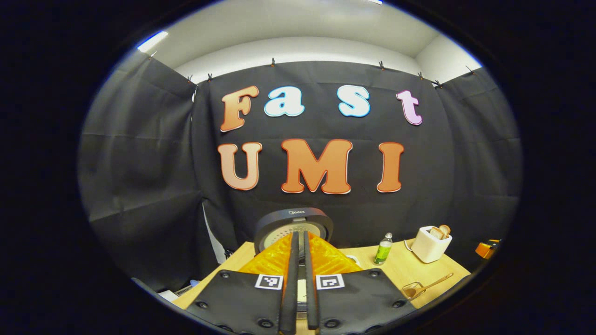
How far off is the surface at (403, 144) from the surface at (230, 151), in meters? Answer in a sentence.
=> In the real scene, the surface at (230, 151) and the surface at (403, 144) are separated by 1.026 m, point to point.
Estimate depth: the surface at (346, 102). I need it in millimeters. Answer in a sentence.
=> The camera is separated from the surface at (346, 102) by 717 mm.
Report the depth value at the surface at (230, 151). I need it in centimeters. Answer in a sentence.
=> From the lens, the surface at (230, 151) is about 84.1 cm away.
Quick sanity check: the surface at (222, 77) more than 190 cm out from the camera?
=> No
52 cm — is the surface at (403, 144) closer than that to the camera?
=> No
